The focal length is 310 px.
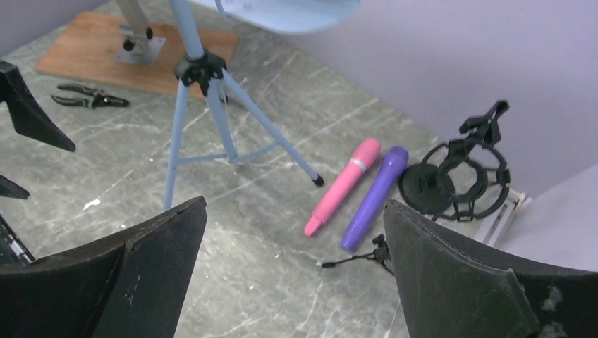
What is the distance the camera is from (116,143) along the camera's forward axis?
646mm

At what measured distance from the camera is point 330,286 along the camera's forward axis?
52.6cm

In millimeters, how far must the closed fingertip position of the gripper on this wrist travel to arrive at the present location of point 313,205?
450

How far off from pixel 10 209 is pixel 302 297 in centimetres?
57.3

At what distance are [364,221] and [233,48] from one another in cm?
54.2

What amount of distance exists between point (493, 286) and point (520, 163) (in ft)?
2.131

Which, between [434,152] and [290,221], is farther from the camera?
[434,152]

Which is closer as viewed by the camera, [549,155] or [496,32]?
[496,32]

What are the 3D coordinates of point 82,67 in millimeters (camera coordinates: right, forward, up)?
(-533, 726, 239)

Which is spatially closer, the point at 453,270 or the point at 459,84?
the point at 453,270

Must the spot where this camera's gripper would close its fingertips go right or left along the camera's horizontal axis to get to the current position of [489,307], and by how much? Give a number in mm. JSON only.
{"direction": "right", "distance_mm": 44}

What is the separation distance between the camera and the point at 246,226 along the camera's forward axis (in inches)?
22.50

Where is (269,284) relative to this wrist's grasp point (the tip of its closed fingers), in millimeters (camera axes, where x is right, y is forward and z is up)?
(-54, 376, -183)

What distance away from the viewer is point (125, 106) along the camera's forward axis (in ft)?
2.267

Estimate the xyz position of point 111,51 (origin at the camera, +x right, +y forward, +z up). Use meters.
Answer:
(-0.480, 0.752, 0.288)

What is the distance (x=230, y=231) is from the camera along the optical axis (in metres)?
0.566

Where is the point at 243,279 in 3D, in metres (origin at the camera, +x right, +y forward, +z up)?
(-0.105, 0.528, -0.193)

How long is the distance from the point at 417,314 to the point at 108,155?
697 mm

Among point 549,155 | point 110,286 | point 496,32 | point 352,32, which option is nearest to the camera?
point 110,286

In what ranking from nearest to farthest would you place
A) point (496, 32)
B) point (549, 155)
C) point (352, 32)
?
point (496, 32) < point (549, 155) < point (352, 32)

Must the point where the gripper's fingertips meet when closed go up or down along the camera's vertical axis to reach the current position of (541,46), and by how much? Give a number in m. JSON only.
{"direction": "up", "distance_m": 0.193}

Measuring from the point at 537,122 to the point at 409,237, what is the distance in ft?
1.790

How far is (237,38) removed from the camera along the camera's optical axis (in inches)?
31.32

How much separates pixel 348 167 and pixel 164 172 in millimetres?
370

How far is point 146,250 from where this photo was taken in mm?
94

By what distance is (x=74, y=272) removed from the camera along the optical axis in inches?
2.56

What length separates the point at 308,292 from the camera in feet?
1.710
